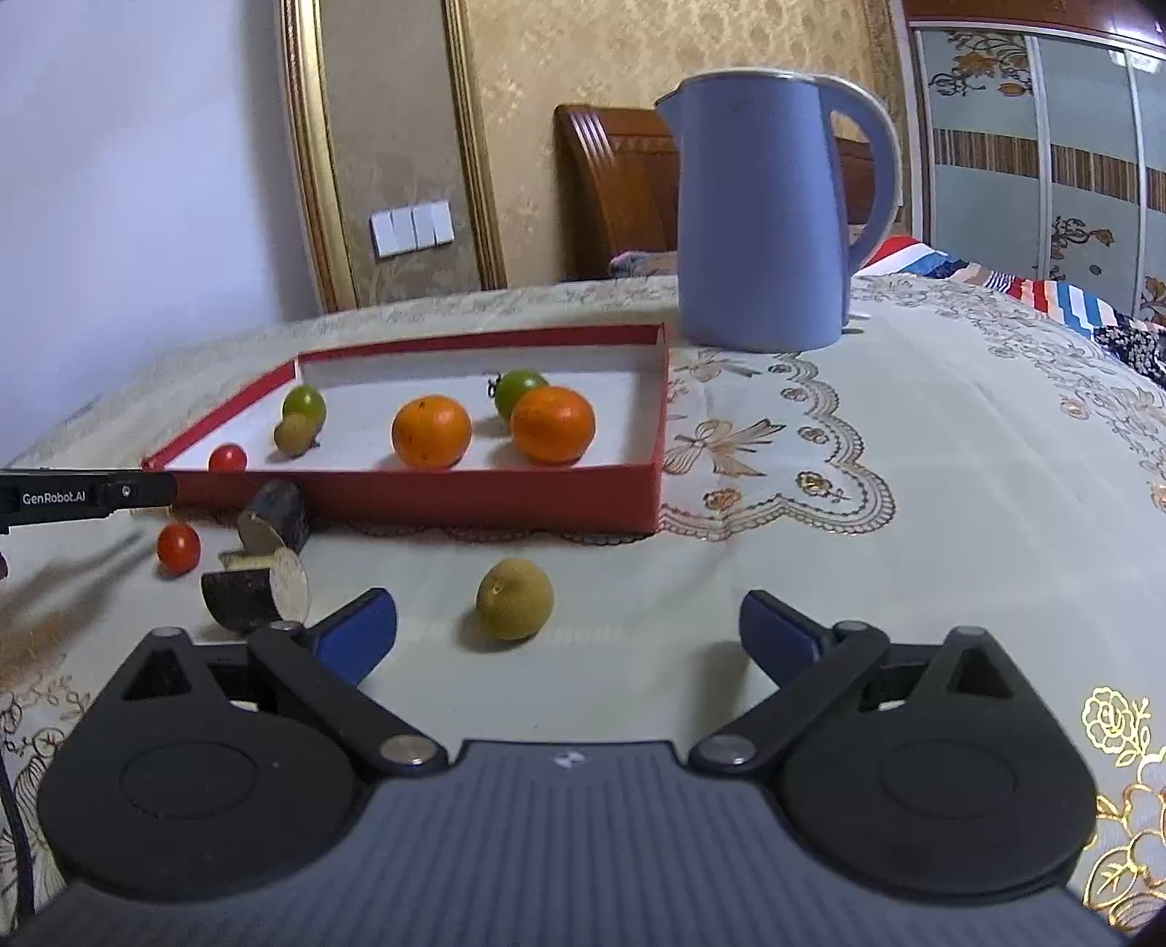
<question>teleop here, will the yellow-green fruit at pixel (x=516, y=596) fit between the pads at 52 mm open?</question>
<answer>Yes</answer>
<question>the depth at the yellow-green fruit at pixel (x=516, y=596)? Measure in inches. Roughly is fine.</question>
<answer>7 in</answer>
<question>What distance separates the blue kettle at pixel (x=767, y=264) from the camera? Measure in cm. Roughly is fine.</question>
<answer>38 cm</answer>
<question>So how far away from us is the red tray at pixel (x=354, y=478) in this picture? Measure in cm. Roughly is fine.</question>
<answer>23 cm</answer>
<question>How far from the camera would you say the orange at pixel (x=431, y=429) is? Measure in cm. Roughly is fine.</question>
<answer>27 cm</answer>
